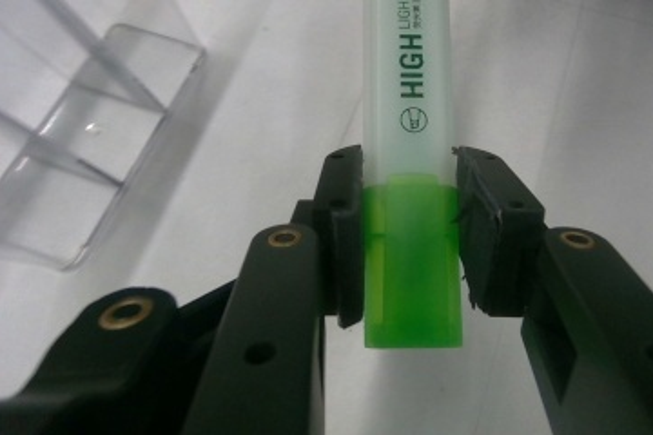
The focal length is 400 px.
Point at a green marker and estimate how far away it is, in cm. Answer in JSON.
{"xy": [410, 194], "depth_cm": 8.9}
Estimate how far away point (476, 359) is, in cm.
15.5
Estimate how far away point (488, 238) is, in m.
0.080
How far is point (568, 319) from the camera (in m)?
0.064
